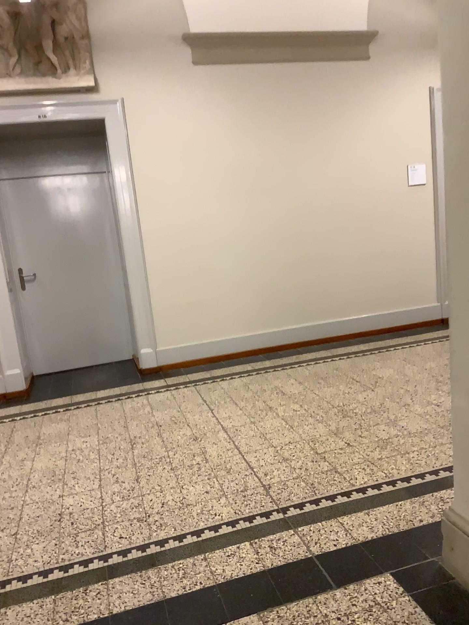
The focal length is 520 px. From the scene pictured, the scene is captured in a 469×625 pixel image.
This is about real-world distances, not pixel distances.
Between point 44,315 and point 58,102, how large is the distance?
6.29ft

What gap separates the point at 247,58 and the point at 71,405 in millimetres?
3463

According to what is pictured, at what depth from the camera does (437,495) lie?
2.39 metres

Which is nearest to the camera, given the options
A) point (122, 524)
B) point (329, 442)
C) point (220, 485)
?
point (122, 524)

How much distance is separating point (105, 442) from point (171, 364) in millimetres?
1618

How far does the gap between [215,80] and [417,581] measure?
4347 millimetres

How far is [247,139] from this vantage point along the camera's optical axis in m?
4.98

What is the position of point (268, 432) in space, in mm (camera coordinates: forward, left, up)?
(3264, -221, -794)

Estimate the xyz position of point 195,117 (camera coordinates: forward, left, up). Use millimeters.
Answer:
(4816, 352, 1745)

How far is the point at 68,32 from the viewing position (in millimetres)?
4359

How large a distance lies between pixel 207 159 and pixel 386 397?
2.73m

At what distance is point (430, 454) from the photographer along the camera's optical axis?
2.78 m

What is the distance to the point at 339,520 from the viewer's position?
227 centimetres

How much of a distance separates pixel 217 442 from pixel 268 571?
1242 mm

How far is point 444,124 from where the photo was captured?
160cm

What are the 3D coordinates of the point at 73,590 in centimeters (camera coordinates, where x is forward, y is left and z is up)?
(202, 62, -111)

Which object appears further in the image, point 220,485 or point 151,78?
point 151,78

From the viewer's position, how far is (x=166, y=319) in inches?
195

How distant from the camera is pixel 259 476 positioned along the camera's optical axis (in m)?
2.72

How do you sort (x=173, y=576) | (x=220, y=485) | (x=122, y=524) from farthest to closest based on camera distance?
(x=220, y=485) > (x=122, y=524) > (x=173, y=576)

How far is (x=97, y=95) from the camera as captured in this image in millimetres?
4523

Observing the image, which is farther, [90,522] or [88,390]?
[88,390]

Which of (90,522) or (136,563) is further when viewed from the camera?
(90,522)
